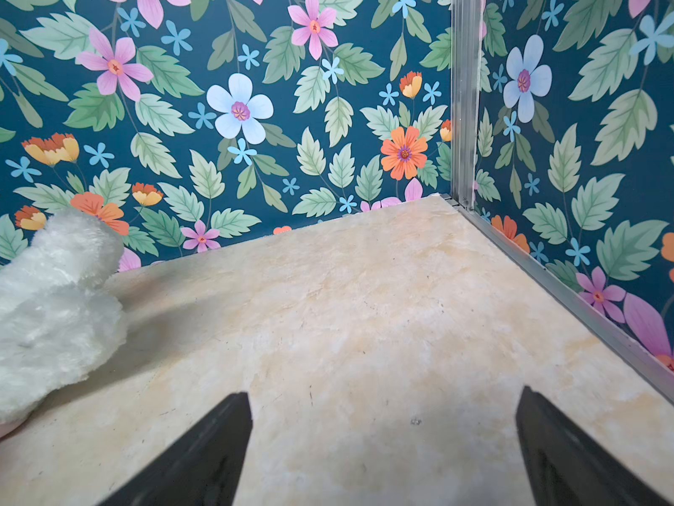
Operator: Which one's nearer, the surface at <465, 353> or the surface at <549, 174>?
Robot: surface at <465, 353>
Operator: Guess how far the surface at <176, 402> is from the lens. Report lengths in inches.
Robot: 10.6
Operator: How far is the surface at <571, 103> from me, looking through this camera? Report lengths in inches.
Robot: 11.0
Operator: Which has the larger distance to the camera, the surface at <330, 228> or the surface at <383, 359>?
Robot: surface at <330, 228>
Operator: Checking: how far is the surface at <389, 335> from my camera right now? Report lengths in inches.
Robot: 10.7
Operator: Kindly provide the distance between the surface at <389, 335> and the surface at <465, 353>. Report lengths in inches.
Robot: 2.8
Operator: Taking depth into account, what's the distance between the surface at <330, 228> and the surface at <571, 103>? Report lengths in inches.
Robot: 13.9
